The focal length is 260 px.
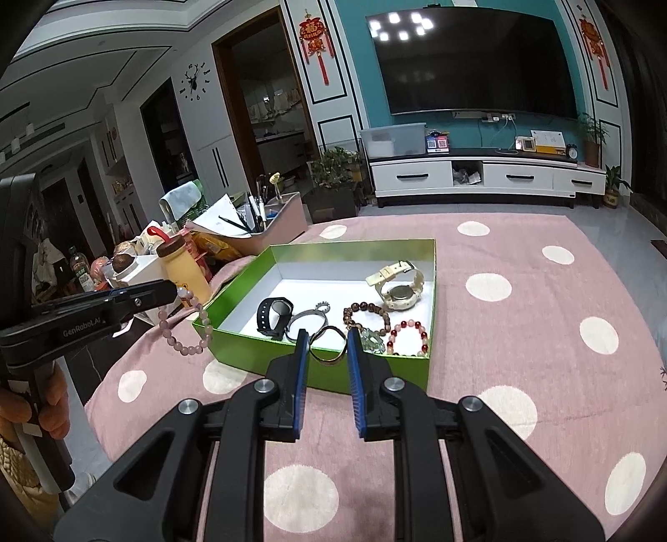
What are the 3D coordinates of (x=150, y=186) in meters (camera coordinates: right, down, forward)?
(-2.618, -1.236, 2.929)

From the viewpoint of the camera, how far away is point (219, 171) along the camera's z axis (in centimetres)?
267.6

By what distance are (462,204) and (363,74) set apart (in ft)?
4.327

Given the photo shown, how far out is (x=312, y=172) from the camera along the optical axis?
2.017 meters

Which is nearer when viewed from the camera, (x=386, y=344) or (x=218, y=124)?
(x=386, y=344)

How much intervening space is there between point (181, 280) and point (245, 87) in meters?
4.407

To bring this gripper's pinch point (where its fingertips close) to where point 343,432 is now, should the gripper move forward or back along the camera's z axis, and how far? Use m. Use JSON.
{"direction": "forward", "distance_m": 0.077}

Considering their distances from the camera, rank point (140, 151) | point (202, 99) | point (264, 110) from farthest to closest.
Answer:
point (264, 110)
point (140, 151)
point (202, 99)

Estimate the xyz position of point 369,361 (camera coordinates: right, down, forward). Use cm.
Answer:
(1.5, 3.4, 9.3)

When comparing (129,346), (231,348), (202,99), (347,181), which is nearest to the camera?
(231,348)

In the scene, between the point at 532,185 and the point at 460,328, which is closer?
the point at 460,328

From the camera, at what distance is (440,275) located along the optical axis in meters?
0.377

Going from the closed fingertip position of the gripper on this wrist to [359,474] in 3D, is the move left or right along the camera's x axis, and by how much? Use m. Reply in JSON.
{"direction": "right", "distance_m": 0.024}

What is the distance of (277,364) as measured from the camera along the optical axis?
0.091 meters

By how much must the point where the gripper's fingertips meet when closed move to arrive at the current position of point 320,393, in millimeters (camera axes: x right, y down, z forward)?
(-11, 95, 124)

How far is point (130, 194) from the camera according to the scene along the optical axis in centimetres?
283.2

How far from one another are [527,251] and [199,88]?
10.643 ft

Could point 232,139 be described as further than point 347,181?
Yes

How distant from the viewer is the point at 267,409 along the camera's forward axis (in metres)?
0.069

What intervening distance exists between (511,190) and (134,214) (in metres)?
4.625

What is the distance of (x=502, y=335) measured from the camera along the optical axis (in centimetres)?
24.7

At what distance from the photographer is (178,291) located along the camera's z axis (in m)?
0.181

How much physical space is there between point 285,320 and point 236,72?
3056mm

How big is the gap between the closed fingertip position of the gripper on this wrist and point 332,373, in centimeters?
11.3

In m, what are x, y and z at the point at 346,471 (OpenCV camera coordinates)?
(0.014, 0.173, 0.172)

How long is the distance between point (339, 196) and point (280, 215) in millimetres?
1318

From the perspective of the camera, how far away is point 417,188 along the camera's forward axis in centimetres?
174.9
